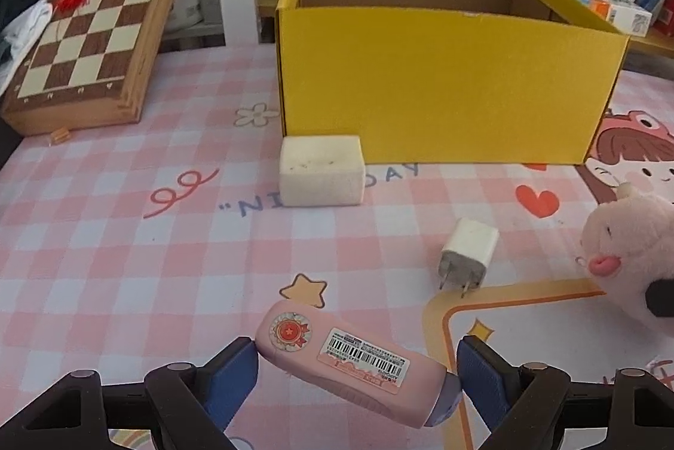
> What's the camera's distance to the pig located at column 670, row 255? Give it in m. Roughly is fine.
0.18
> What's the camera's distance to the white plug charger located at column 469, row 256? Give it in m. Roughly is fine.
0.23
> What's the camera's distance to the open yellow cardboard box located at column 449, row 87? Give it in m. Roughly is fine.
0.27
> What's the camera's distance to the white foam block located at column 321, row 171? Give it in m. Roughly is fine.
0.27
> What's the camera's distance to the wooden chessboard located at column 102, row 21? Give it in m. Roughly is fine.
0.33
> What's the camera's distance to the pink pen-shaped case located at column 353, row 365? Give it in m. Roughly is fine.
0.14
